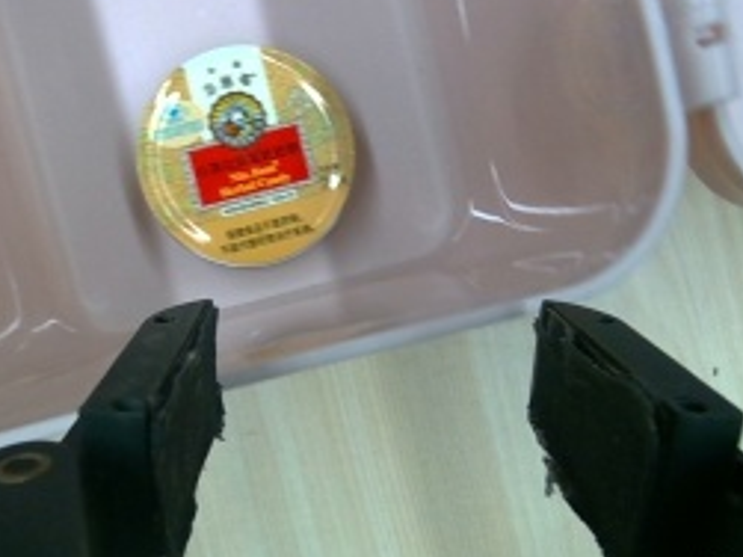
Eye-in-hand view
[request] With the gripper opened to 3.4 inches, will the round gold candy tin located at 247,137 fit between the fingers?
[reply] yes
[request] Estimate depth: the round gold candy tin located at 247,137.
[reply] around 20 centimeters
